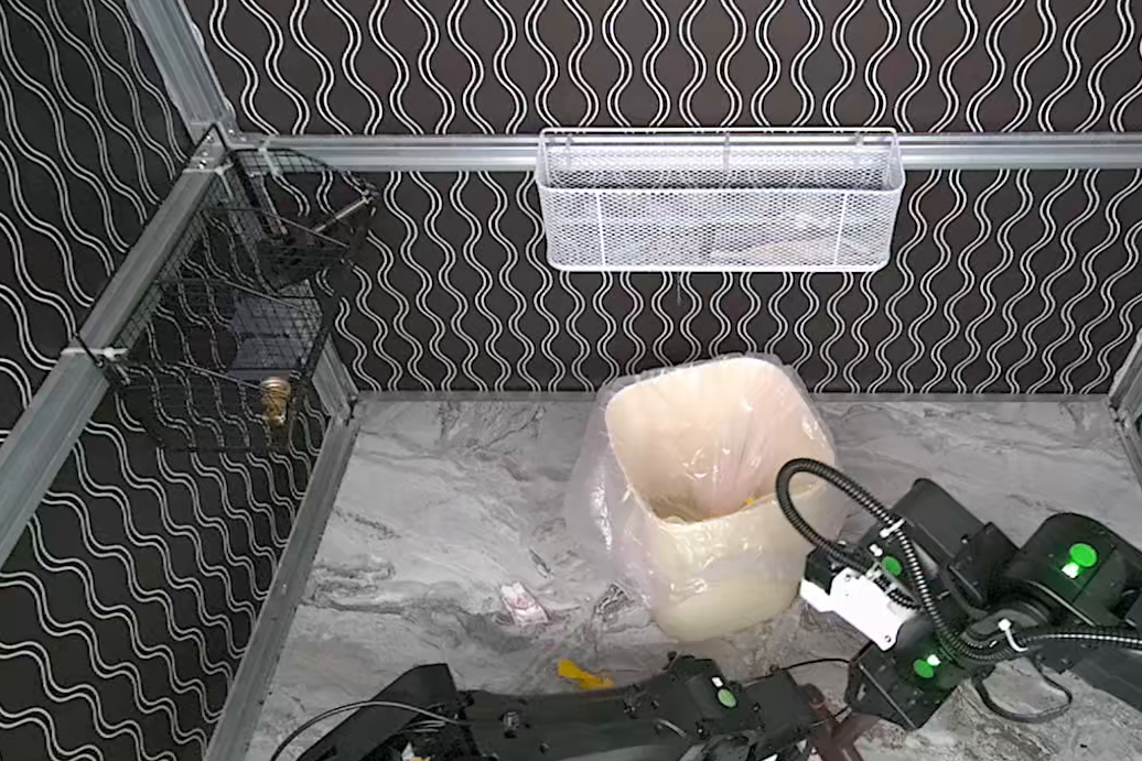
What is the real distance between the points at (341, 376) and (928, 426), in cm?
87.1
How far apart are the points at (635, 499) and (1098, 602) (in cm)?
43.4
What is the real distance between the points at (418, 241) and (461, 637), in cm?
51.3
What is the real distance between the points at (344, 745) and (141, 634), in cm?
47.8
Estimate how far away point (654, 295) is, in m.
1.14
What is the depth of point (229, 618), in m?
0.98
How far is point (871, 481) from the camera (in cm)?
113.7
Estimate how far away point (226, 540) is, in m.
0.97
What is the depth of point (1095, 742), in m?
0.90
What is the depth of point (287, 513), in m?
1.14
